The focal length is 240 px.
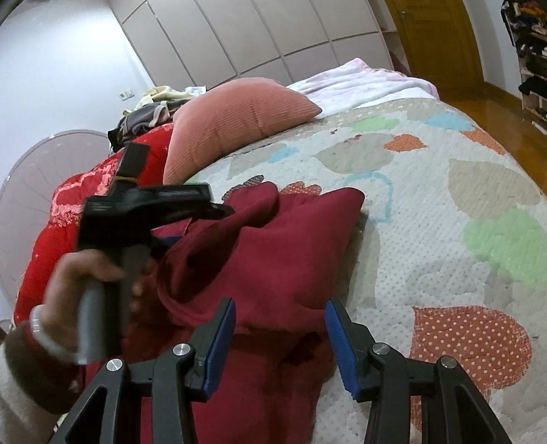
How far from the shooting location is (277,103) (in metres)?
0.49

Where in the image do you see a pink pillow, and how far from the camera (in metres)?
(237, 119), 0.500 metres

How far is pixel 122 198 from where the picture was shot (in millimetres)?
165

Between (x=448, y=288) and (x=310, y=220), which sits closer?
(x=448, y=288)

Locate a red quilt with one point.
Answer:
(47, 253)

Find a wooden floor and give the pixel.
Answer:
(523, 126)

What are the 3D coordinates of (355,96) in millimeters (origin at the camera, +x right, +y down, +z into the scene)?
(234, -372, 589)

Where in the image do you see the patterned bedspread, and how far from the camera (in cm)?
(466, 222), 15.4 cm

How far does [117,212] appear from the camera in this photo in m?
0.15

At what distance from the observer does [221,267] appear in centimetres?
20.6

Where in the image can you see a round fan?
[27, 187]

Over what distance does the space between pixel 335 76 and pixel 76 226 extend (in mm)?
1107

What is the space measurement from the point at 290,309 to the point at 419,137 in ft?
1.00

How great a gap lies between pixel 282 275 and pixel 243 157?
14.72 inches

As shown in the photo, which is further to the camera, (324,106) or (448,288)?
(324,106)

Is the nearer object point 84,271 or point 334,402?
point 334,402

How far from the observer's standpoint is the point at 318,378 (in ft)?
0.41

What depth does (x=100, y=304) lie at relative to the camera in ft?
0.46

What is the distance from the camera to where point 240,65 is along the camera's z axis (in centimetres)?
172.0

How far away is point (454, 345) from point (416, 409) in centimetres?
4.5

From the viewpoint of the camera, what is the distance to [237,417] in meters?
0.11

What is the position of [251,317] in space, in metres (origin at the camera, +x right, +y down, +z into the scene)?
(-0.015, 0.065, 0.151)

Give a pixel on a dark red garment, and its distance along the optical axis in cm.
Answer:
[275,256], 18.1 cm
